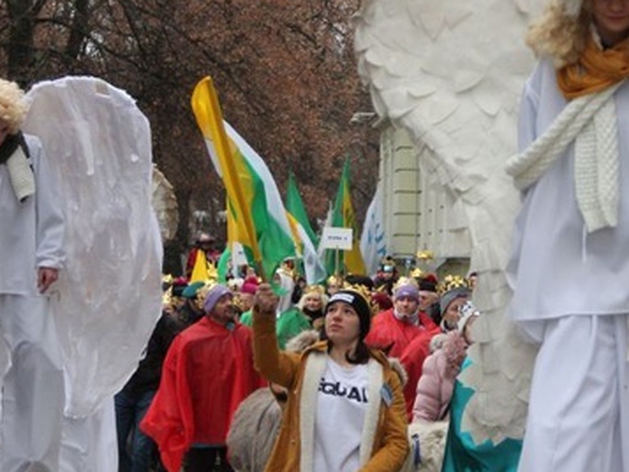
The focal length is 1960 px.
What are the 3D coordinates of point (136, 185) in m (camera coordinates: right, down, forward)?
(-0.83, -0.23, 9.16)

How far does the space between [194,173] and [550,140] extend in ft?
81.4

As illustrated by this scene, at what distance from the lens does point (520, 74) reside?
5.89m

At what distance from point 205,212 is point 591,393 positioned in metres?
39.7

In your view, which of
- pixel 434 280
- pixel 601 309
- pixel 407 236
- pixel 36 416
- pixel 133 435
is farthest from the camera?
pixel 407 236

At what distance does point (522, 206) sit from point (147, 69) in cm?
2185

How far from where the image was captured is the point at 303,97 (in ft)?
98.8

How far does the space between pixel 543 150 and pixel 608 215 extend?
295mm

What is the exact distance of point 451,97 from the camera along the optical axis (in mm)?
5893

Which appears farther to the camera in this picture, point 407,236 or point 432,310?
point 407,236

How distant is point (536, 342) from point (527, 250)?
0.93 feet

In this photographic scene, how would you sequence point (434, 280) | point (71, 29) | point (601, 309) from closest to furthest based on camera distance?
point (601, 309)
point (434, 280)
point (71, 29)

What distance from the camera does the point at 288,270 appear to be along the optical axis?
45.4 feet

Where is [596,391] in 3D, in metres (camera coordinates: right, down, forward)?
(0.76, 0.42, 5.22)

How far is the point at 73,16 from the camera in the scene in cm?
2757

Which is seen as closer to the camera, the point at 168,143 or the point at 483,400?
the point at 483,400

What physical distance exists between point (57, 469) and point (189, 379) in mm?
4610

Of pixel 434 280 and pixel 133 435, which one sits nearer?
pixel 133 435

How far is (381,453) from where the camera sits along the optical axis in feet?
24.7

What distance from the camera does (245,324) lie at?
14.1 meters

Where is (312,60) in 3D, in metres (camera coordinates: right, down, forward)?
(-0.03, -2.85, 31.73)

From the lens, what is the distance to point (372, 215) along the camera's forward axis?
27.9m

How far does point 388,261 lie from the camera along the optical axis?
32.3m
